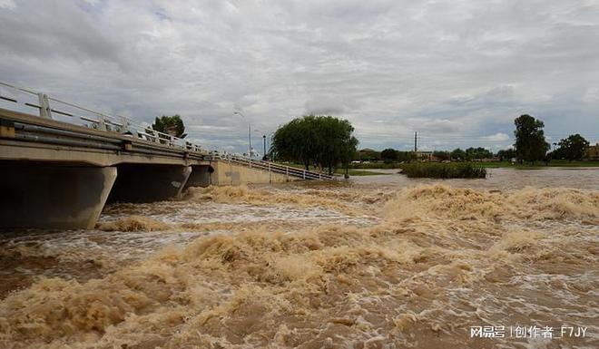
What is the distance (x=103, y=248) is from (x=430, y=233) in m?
9.20

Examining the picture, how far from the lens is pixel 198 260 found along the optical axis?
26.2 feet

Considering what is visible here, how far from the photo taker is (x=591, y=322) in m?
5.18

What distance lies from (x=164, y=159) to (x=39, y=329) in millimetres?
18578

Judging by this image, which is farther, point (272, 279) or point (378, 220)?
point (378, 220)

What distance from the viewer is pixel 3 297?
6.20m

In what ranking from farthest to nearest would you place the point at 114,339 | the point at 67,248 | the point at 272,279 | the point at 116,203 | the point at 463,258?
the point at 116,203 → the point at 67,248 → the point at 463,258 → the point at 272,279 → the point at 114,339

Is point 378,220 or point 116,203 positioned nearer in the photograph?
point 378,220

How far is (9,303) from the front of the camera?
5781 mm

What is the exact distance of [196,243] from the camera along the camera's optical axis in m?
8.95

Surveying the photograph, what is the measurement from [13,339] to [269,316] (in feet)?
10.8

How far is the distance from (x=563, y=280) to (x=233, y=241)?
22.4ft

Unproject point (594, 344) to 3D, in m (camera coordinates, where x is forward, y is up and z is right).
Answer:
(4.56, -2.10, 3.64)

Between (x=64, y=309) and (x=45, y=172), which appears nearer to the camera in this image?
(x=64, y=309)

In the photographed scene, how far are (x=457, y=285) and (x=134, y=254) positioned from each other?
24.4ft

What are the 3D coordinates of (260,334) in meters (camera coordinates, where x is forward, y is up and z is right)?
(4.85, -2.11, -0.52)

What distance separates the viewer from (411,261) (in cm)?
802

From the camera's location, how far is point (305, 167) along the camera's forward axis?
53.5 meters

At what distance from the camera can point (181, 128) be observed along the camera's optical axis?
6731 centimetres

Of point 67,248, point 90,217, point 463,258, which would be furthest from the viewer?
point 90,217

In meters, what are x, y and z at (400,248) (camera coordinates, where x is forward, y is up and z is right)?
(9.09, -1.83, 2.49)

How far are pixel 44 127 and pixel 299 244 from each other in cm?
784

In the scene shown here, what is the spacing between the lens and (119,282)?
6520 mm
